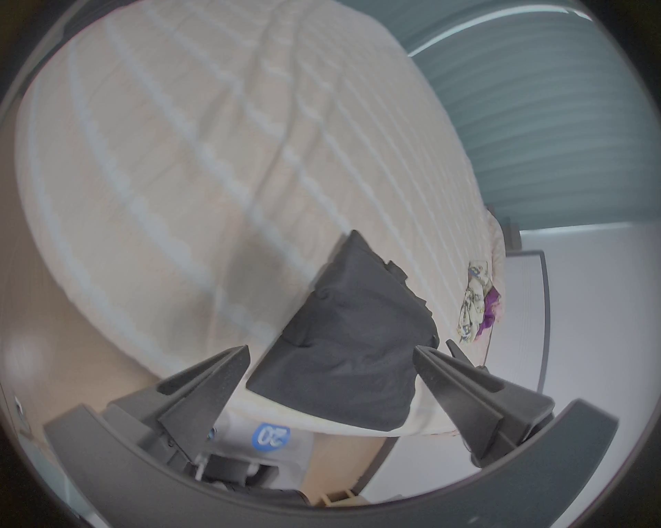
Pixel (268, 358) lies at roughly 138mm from the camera.
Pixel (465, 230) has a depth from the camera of 576mm.
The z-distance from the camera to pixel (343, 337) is 179mm.
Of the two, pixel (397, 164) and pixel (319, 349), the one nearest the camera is pixel (319, 349).
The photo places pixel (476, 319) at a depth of 493mm.
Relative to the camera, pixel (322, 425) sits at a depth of 187mm.
